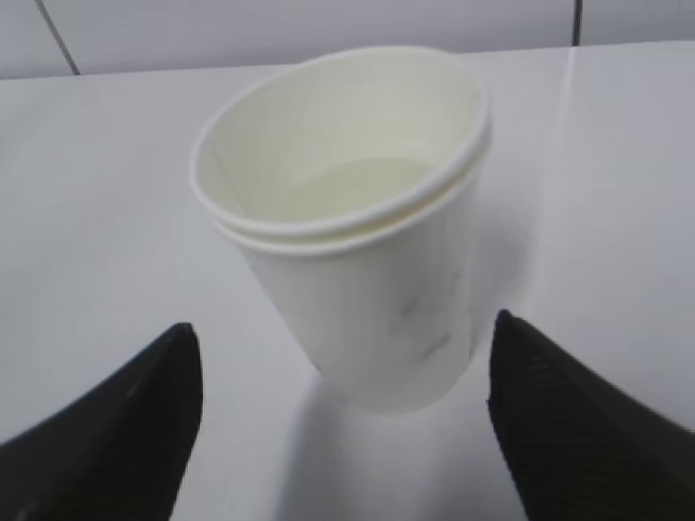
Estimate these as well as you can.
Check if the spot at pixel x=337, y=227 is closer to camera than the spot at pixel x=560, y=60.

yep

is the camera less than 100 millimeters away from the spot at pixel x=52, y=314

nope

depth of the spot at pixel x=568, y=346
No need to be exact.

171 millimeters

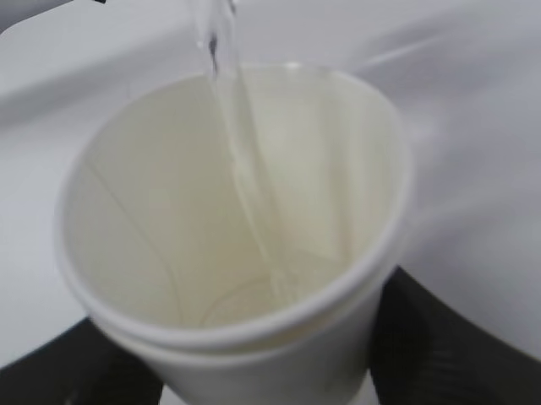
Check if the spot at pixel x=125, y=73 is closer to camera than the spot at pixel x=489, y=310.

nope

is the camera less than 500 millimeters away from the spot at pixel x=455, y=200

yep

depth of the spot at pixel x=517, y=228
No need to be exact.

189 millimeters

